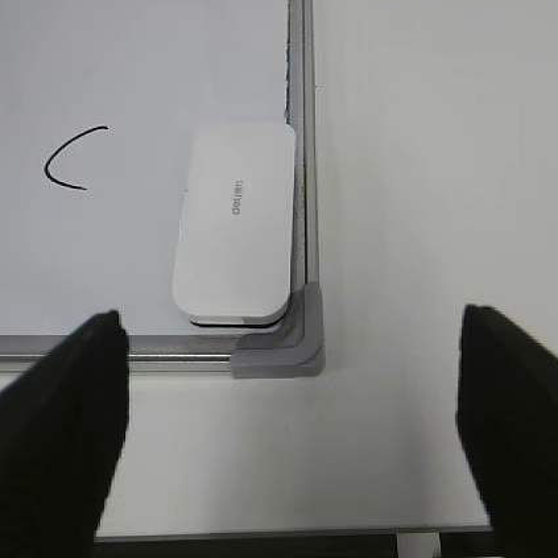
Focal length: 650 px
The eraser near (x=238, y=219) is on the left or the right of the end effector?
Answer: left
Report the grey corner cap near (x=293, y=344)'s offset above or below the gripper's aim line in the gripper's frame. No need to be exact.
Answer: 13 centimetres down
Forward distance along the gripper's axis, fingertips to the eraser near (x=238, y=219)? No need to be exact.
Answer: 23 centimetres
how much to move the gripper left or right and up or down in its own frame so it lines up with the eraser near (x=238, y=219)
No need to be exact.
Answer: 3 centimetres left / 8 centimetres down
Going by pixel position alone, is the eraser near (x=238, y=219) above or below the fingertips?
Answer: above
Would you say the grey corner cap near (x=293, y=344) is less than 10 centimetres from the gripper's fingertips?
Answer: no
